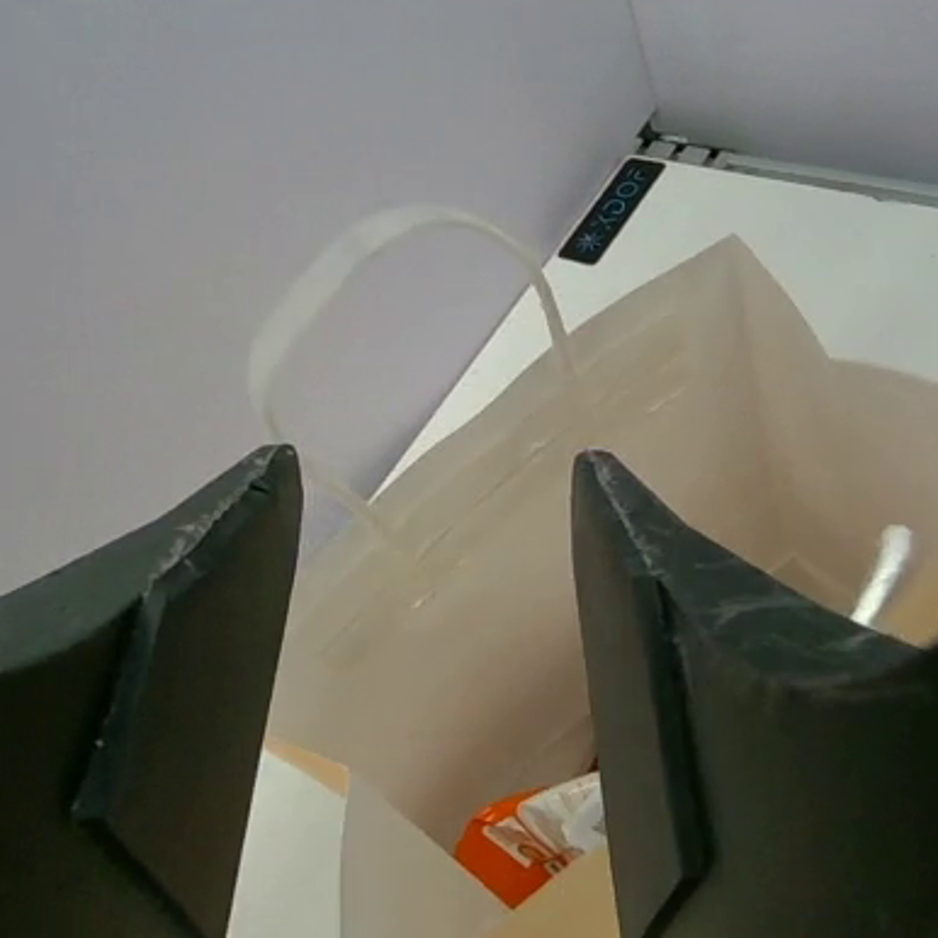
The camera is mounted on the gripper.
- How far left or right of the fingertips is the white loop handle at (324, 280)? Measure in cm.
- left 7.8 cm
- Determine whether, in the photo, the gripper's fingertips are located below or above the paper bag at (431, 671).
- above
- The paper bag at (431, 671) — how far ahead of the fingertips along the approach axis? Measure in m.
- 0.049 m
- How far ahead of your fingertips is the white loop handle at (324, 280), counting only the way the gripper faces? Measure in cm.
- 30.2 cm
